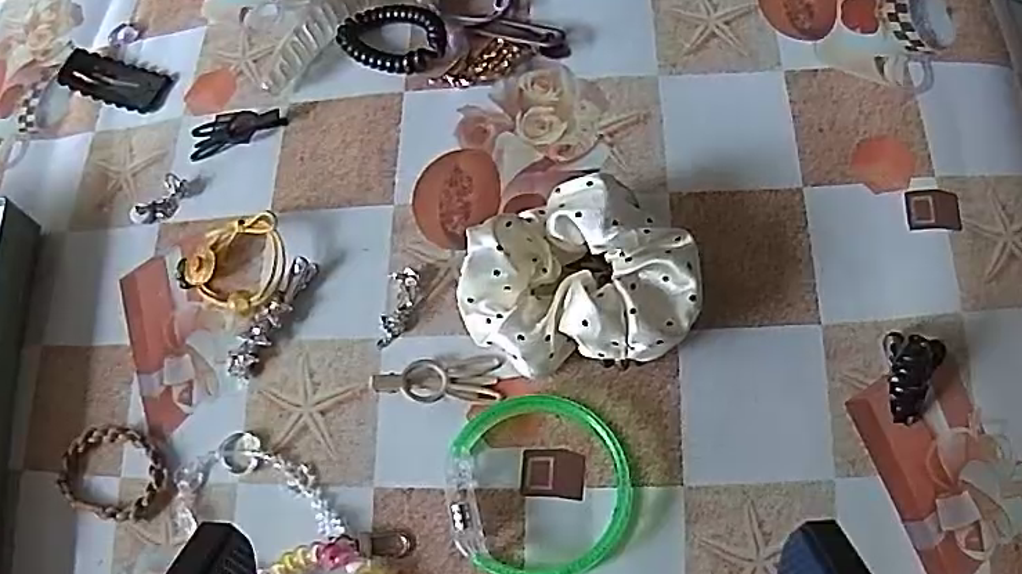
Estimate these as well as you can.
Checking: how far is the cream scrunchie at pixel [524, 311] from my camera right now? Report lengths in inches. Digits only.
13.3
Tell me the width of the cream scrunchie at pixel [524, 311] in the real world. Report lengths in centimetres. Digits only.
9.5
